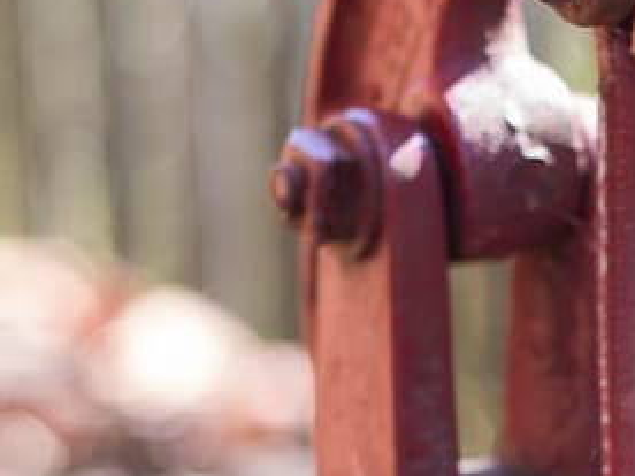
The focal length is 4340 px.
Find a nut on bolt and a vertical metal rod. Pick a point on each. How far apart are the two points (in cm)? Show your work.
Nut on bolt: at (327, 189), depth ≈ 80.5 cm
Vertical metal rod: at (629, 350), depth ≈ 75.9 cm
Offset in the image plane ≈ 6.6 cm
Depth offset = 80.5 - 75.9 = 4.6 cm
Straight-line distance = √(offset in the image plane² + depth offset²) = √(6.6² + 4.6²) = 8.0 cm
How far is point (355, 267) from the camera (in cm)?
82.0
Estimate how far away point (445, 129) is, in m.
0.805
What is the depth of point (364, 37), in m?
0.844
